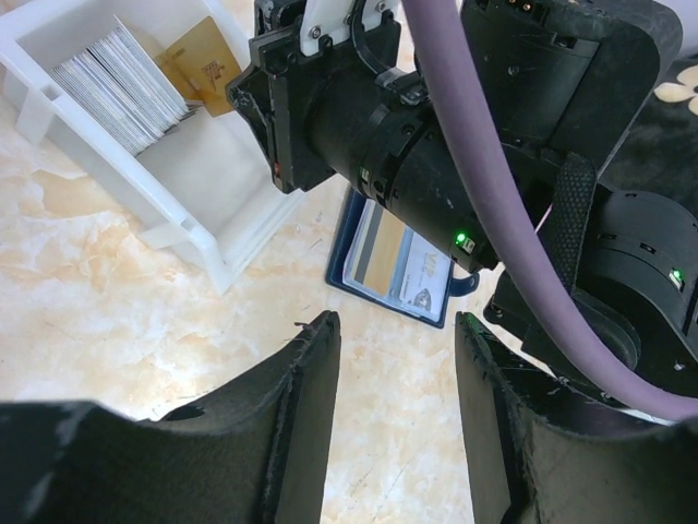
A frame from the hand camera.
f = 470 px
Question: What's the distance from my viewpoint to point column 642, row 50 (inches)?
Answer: Seen from the camera, point column 642, row 50 lies at a depth of 5.0 in.

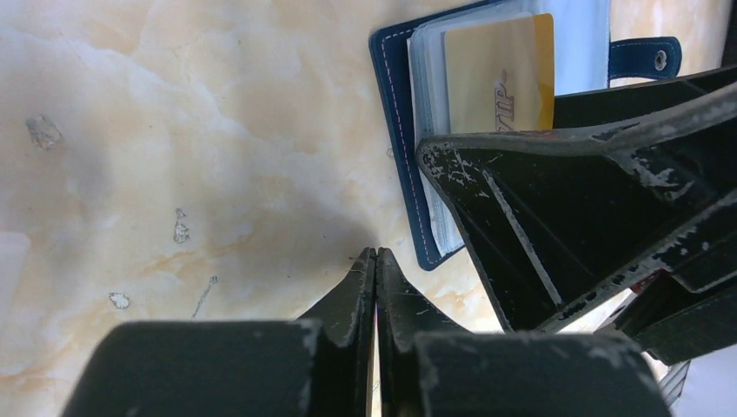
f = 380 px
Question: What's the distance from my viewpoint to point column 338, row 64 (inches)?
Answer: Seen from the camera, point column 338, row 64 lies at a depth of 4.9 in.

